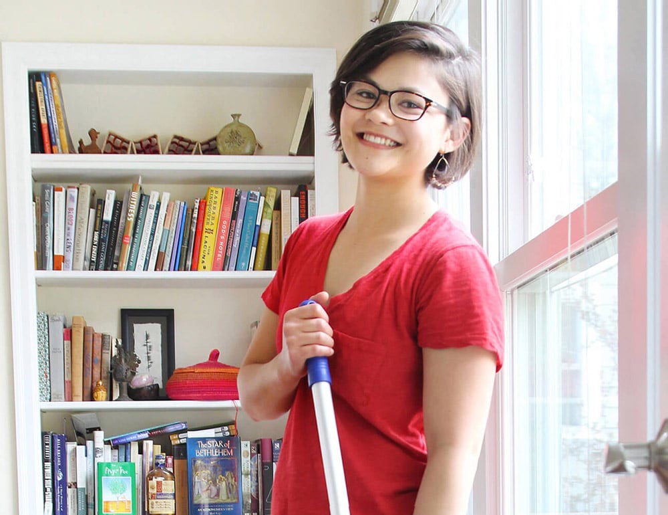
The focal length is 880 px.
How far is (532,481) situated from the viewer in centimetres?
151

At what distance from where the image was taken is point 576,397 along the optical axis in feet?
4.08

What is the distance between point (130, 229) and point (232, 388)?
25.0 inches

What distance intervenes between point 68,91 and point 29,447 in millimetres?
1247

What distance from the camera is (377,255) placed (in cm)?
109

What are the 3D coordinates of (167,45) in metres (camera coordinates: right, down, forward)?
(-0.57, -0.73, 3.02)

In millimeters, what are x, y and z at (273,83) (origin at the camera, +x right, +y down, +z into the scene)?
(-219, -627, 3168)

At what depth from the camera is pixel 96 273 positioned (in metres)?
2.90

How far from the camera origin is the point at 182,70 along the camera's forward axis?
3.01m

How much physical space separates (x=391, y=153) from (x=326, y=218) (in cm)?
22

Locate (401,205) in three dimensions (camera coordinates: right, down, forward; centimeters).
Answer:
(9, -7, 112)

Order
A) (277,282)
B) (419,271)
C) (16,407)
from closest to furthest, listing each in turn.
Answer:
(419,271), (277,282), (16,407)

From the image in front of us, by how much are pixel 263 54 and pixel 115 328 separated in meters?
1.09

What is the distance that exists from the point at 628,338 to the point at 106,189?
2.55 meters

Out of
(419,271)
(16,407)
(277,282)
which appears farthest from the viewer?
(16,407)

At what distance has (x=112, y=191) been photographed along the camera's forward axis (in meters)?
2.99

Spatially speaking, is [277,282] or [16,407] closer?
[277,282]

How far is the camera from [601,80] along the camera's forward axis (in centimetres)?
116

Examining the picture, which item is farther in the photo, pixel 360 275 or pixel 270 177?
pixel 270 177

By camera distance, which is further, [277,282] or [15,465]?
[15,465]

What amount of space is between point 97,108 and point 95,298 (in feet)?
2.25

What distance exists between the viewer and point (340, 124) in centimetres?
118

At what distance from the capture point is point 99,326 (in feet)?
10.2
